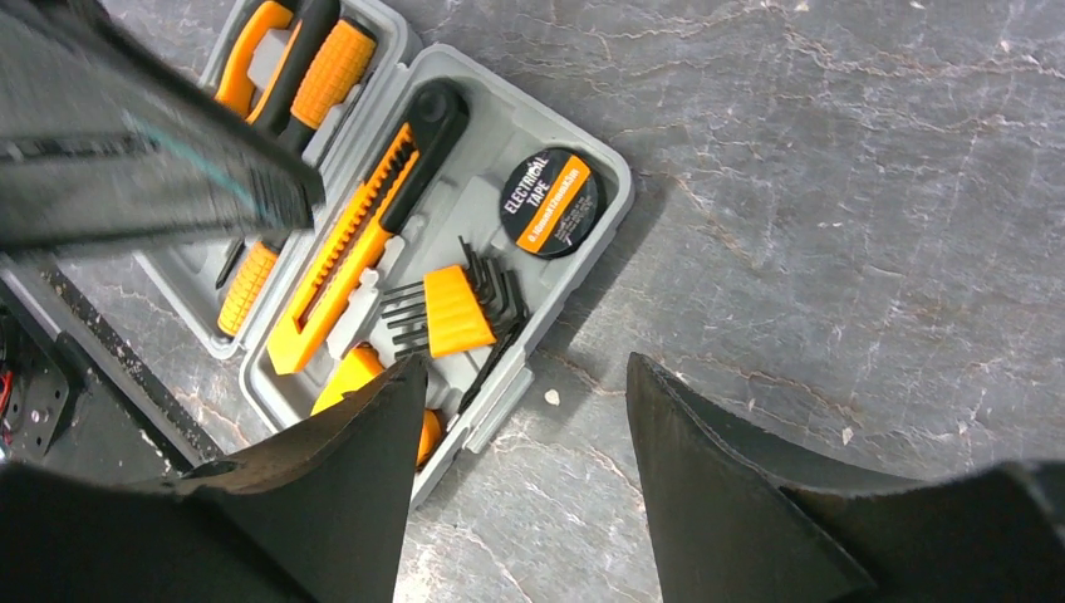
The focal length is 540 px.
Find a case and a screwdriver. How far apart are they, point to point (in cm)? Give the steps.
Case: pixel (515, 126), depth ≈ 23.8 cm
Screwdriver: pixel (342, 59), depth ≈ 26.2 cm
Offset across the image ≈ 9.4 cm
Depth offset = 26.2 - 23.8 = 2.4 cm
Total distance = sqrt(offset across the image^2 + depth offset^2) = sqrt(9.4^2 + 2.4^2) = 9.7 cm
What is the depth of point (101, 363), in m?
0.382
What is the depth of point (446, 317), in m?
0.228
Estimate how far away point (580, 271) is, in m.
0.212
